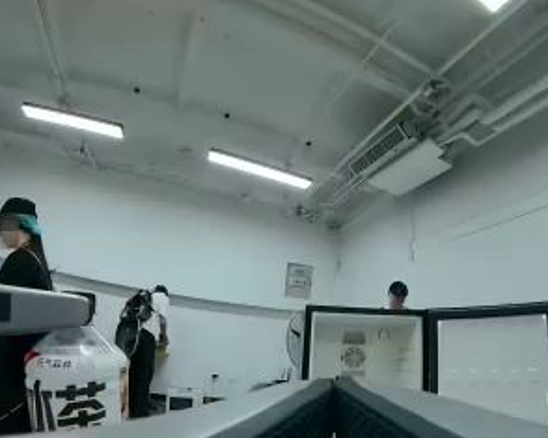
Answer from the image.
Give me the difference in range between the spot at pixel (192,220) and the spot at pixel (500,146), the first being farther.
206 cm
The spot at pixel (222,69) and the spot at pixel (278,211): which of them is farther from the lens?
The spot at pixel (278,211)
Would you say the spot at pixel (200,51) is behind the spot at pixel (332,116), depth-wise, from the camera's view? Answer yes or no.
No
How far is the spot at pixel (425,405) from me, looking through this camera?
7 cm
